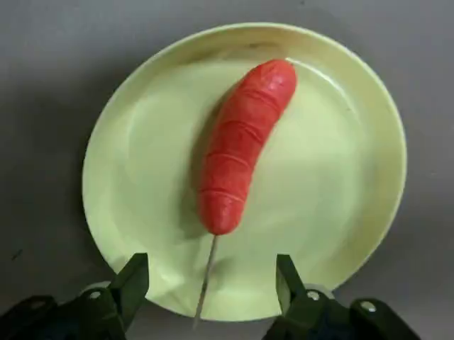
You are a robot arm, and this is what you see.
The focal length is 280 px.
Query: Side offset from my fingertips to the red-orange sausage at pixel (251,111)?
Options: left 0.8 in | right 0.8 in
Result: right 0.8 in
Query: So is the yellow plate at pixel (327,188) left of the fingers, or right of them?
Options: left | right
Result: right
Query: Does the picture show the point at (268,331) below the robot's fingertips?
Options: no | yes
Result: yes
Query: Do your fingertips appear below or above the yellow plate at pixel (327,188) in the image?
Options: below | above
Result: below
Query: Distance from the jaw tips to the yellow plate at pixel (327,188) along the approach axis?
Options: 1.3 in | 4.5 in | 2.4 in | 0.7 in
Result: 1.3 in
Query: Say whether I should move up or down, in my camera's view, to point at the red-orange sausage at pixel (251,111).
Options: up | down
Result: up
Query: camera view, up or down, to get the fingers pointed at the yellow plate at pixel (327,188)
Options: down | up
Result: up
